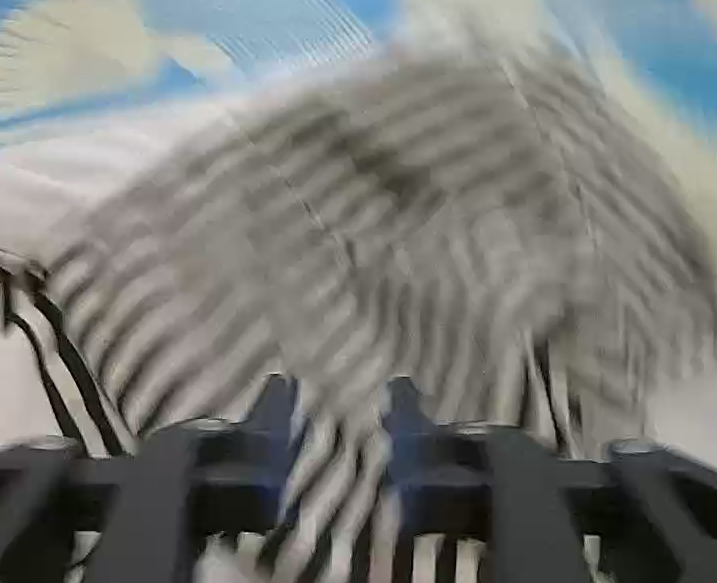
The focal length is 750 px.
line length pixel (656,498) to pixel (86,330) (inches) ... 11.2
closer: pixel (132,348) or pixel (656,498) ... pixel (656,498)
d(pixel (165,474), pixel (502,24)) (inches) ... 20.7
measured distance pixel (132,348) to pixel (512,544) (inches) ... 10.4
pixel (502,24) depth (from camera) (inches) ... 21.4
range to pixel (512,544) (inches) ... 2.9
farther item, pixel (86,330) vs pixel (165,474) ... pixel (86,330)
